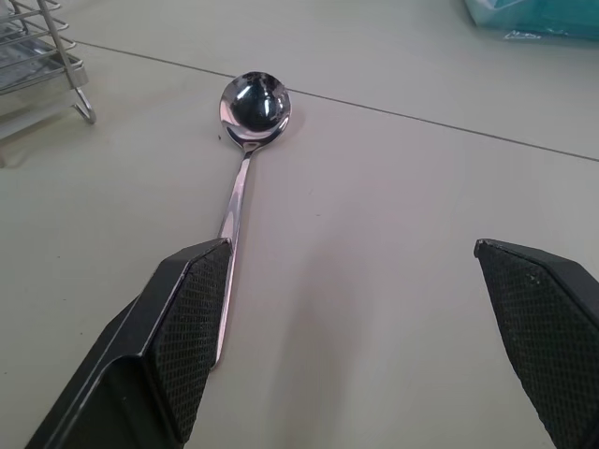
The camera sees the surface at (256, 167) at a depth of 7.7 in.
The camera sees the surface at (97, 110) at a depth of 9.1 in.
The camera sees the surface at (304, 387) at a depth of 4.9 in.
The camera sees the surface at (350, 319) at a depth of 5.6 in.
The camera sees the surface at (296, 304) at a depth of 5.7 in.
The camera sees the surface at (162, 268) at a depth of 2.9 in.
